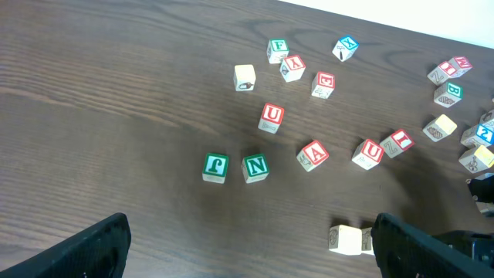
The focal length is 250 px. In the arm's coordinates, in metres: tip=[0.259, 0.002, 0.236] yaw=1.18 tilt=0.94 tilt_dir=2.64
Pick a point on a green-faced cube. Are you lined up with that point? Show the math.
Green-faced cube: pixel (214, 169)
Spot straight below the gripper: (218, 255)
Error right in the image ≈ -0.011 m
Error up in the image ≈ 0.101 m
Image right, in the arm's axes = (cos(yaw), sin(yaw)) = (cos(1.18), sin(1.18)) = (0.381, 0.925)
Image up, in the arm's axes = (-sin(yaw), cos(yaw)) = (-0.925, 0.381)
Move = error right · image right + error up · image up = -0.011 · (0.381, 0.925) + 0.101 · (-0.925, 0.381) = (-0.098, 0.028) m
Goal = tip + move = (0.259, 0.002) + (-0.098, 0.028) = (0.161, 0.030) m
Length of the move = √((-0.098)² + 0.028²) = 0.102 m
Lined up (within 0.02 m)? 0.102 ≥ 0.02, so no
